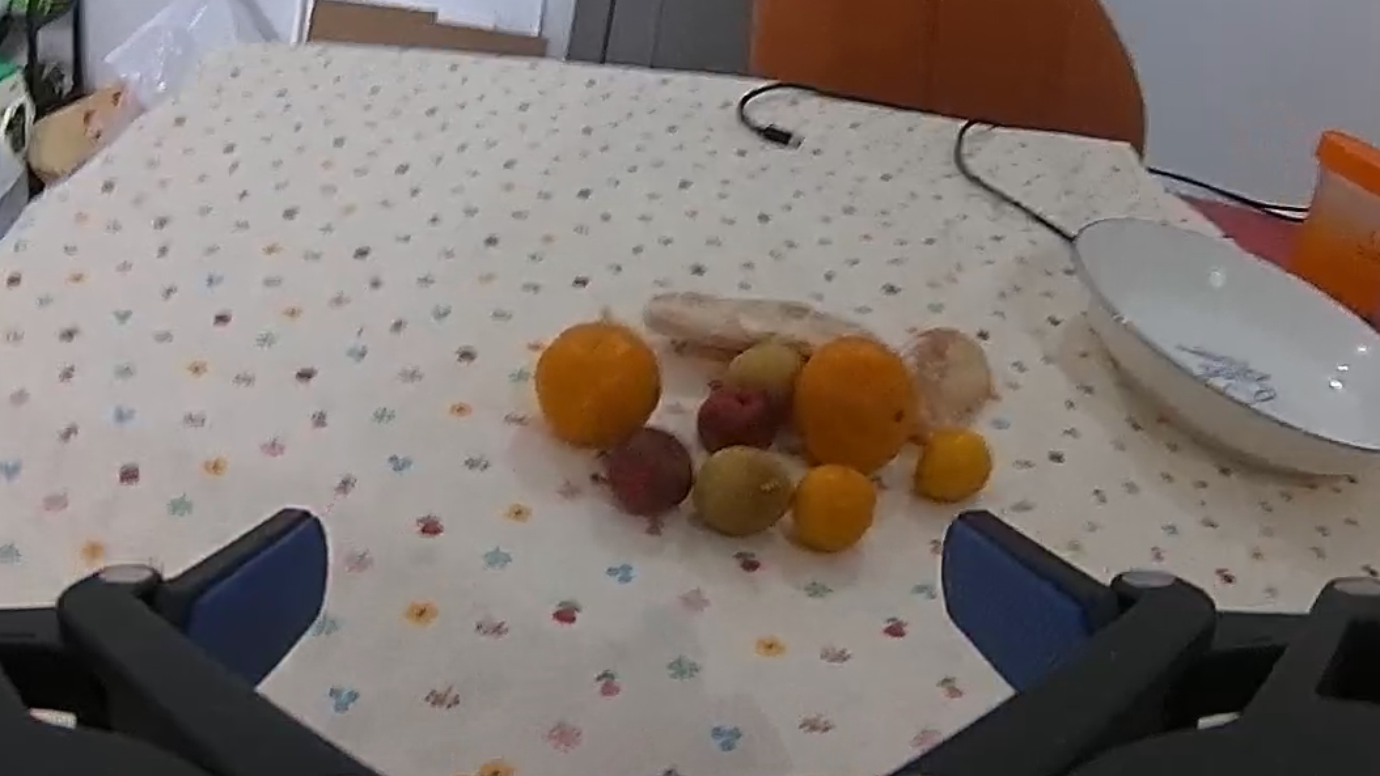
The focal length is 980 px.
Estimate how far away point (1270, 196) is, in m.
1.157
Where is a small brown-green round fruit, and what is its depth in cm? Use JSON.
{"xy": [739, 492], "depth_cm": 26.9}
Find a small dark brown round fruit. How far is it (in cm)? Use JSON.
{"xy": [651, 469], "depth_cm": 27.2}
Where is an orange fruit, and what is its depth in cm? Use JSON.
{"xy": [600, 381], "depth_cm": 28.9}
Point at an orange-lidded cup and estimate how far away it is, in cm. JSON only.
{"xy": [1371, 198], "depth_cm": 51.7}
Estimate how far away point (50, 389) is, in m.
0.271
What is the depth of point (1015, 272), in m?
0.478
